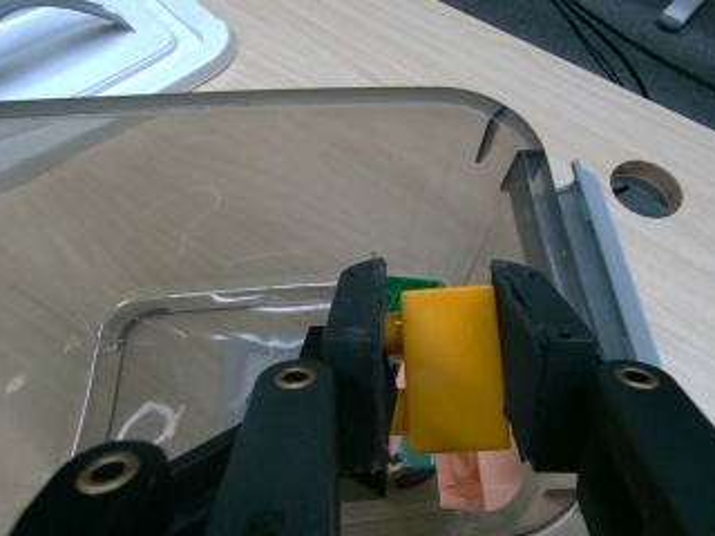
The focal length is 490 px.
Identify the one closer to the camera: point (590, 106) or point (450, 237).
a. point (450, 237)
b. point (590, 106)
Answer:
a.
Give the depth of point (646, 43) relative to the camera.
a. 211.2cm
b. 134.2cm
Answer:
b.
Estimate the distance from the camera to point (503, 90).
a. 36.7cm
b. 9.4cm
c. 23.3cm
d. 14.8cm
Answer:
a.
Find the distance between point (54, 121) and the camera.
a. 11.5cm
b. 18.7cm
c. 30.5cm
d. 49.6cm
Answer:
b.
Length of the straight line joining point (450, 237) and point (646, 43)?
a. 92.6cm
b. 150.0cm
Answer:
b.
How far is point (318, 452) from where the picture was taken?
a. 3.3cm
b. 9.8cm
c. 17.1cm
d. 5.7cm
Answer:
d.
How far is point (568, 34) from where the picture was taken?
a. 293.0cm
b. 93.2cm
c. 200.0cm
d. 136.5cm
Answer:
d.
